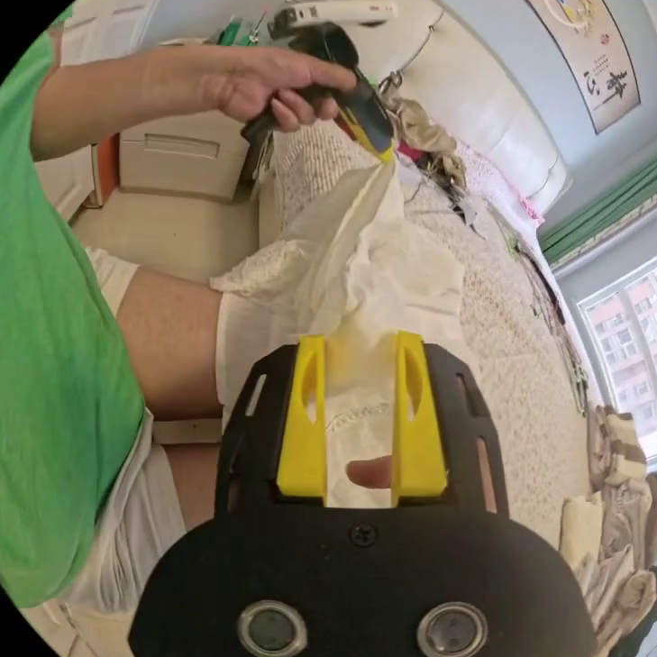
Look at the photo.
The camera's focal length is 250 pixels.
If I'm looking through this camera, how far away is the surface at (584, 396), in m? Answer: 0.792 m
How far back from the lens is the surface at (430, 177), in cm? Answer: 81.3 cm
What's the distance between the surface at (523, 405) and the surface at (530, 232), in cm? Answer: 192.0 cm
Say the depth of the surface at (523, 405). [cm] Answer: 48.7 cm
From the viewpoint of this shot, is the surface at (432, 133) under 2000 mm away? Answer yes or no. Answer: Yes
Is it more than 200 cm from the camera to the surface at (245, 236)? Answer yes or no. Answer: No
